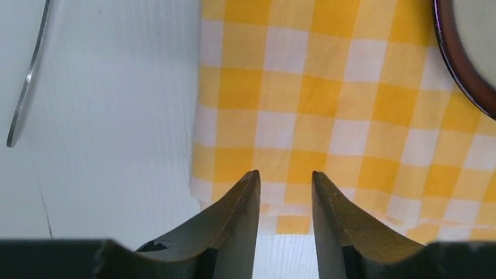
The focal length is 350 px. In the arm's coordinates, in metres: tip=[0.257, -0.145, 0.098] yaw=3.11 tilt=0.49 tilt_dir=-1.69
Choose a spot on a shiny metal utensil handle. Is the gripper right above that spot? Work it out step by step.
Shiny metal utensil handle: pixel (48, 3)
Where the gripper would land: (280, 116)
Offset right in the image ≈ -0.128 m
Offset up in the image ≈ 0.068 m
Image right, in the arm's axes = (cos(yaw), sin(yaw)) = (cos(3.11), sin(3.11)) = (-1.000, 0.032)
Image up, in the arm's axes = (-sin(yaw), cos(yaw)) = (-0.032, -1.000)
Move = offset right * image right + offset up * image up = -0.128 * (-1.000, 0.032) + 0.068 * (-0.032, -1.000) = (0.126, -0.072) m
Goal = tip + move = (0.257, -0.145) + (0.126, -0.072) = (0.383, -0.217) m
Distance to move = sqrt(0.126^2 + (-0.072)^2) = 0.145 m
Lined up (within 0.02 m)? 0.145 >= 0.02, so no
